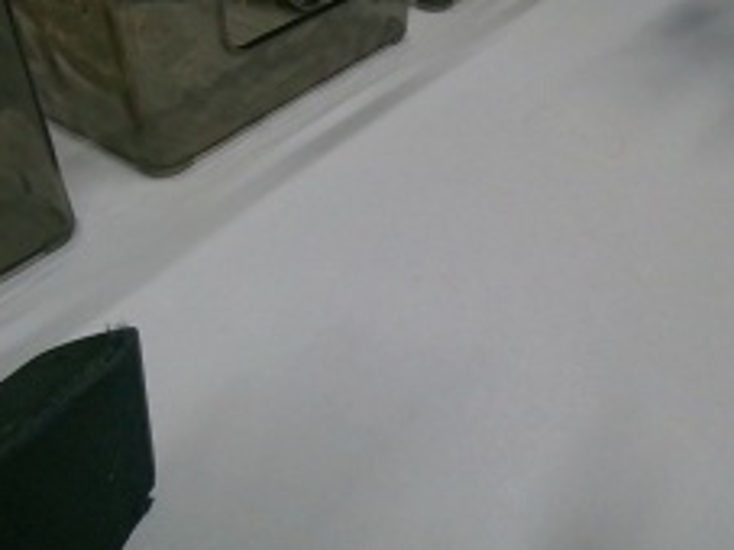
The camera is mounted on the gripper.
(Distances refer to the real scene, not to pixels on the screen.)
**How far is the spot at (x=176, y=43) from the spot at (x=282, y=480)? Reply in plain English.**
Somewhere around 136 millimeters.

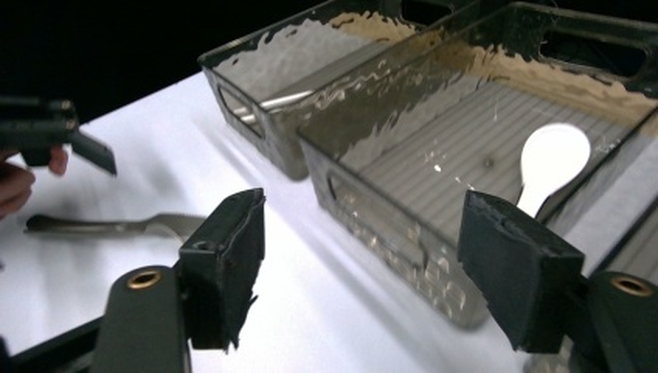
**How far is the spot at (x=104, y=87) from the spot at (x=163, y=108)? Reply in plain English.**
Somewhere around 157 millimeters.

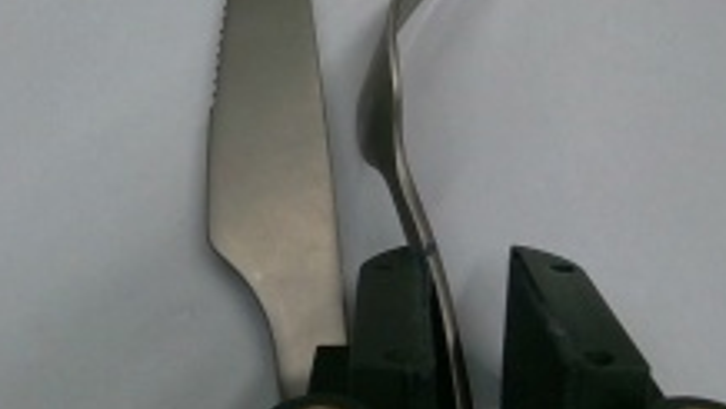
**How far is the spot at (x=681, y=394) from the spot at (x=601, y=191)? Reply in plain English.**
Somewhere around 38 millimeters.

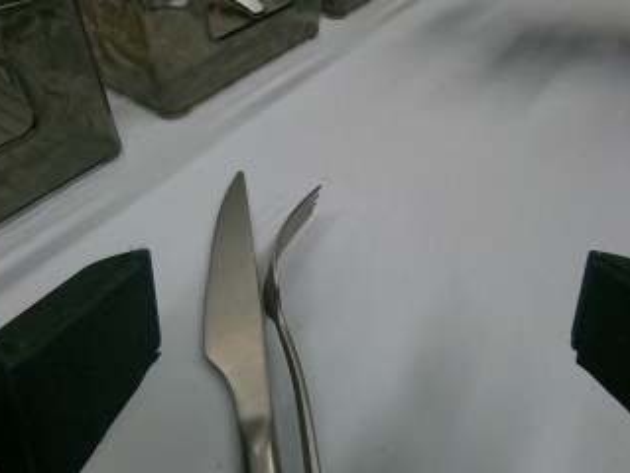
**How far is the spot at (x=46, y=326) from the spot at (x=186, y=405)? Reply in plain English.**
Somewhere around 89 millimeters.

